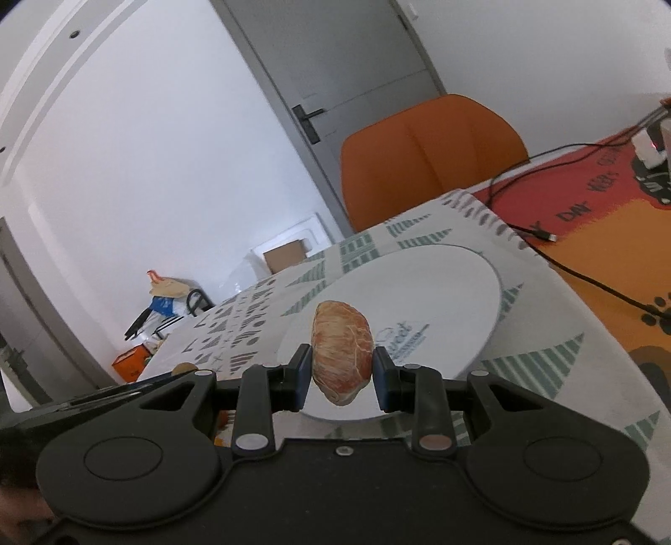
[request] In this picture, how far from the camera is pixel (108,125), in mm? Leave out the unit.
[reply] 1411
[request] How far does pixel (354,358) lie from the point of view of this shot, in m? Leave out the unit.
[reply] 0.122
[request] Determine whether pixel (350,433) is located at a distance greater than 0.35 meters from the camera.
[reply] No.
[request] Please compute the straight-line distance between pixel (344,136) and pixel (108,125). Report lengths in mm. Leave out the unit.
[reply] 1540
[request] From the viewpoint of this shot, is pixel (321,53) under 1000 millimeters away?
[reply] No.
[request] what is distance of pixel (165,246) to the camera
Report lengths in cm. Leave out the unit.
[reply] 179.8
